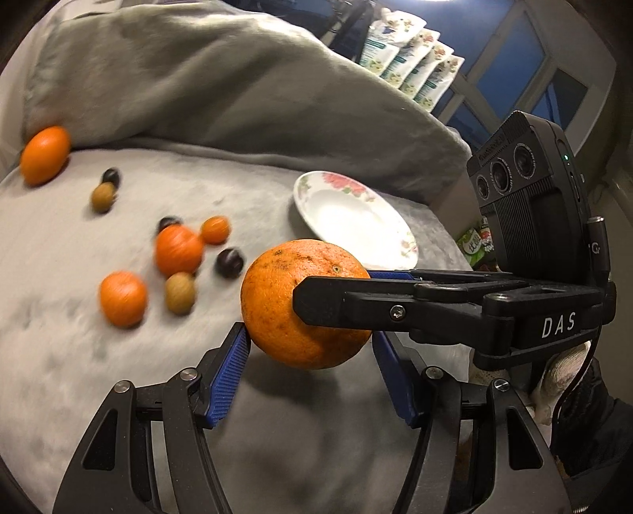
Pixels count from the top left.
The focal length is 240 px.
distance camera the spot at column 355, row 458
Roughly 12.5 centimetres.
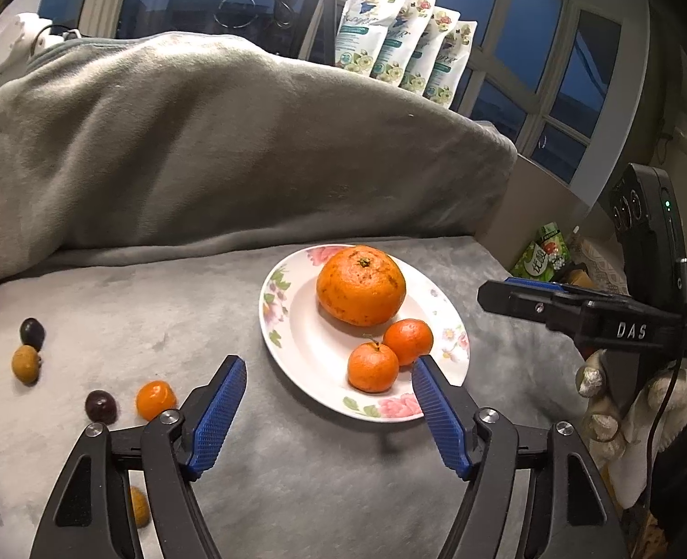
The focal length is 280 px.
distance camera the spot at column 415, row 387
Roughly 11.5 centimetres.
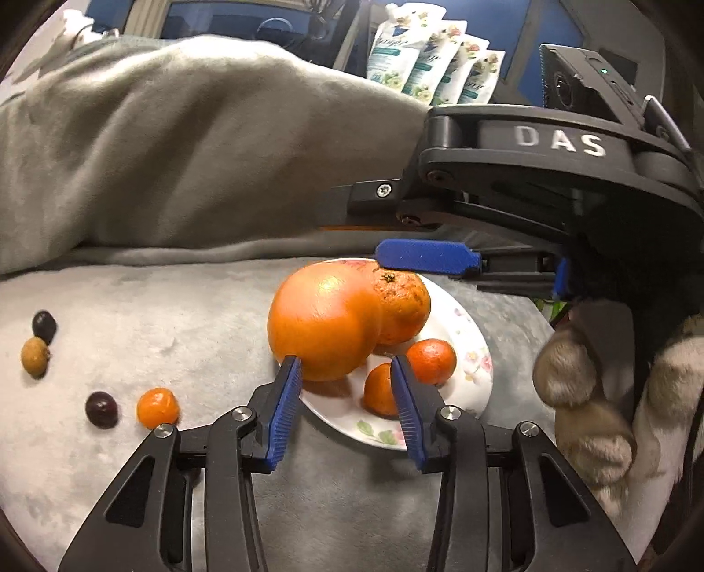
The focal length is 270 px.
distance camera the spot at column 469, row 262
Roughly 12.9 centimetres.
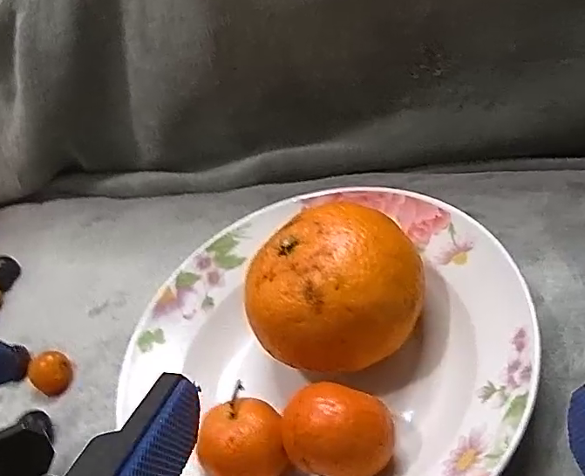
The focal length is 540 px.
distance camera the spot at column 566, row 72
Roughly 22.9 centimetres.
